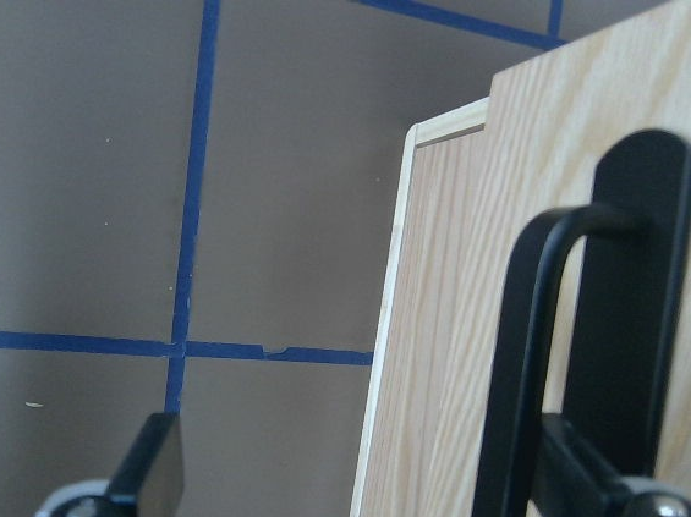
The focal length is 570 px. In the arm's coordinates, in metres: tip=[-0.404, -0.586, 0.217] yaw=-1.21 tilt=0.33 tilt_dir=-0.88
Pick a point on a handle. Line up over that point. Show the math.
Handle: at (520, 403)
Spot straight below the gripper: (231, 321)
Gap right in the picture ≈ 0.030 m
Gap up in the picture ≈ 0.014 m (measured parallel to the ground, though from here the point appears below the landing spot)
Picture right, in the arm's axes = (cos(yaw), sin(yaw)) = (cos(-1.21), sin(-1.21)) = (0.353, -0.936)
Picture up, in the arm's axes = (-sin(yaw), cos(yaw)) = (0.936, 0.353)
Move = gap right × picture right + gap up × picture up = 0.030 × (0.353, -0.936) + 0.014 × (0.936, 0.353) = (0.024, -0.023) m
Target = tip + move = (-0.404, -0.586) + (0.024, -0.023) = (-0.380, -0.609) m
Distance to move = √(0.024² + (-0.023)²) = 0.033 m
Lined up already (within 0.02 m)? 0.033 ≥ 0.02, so no
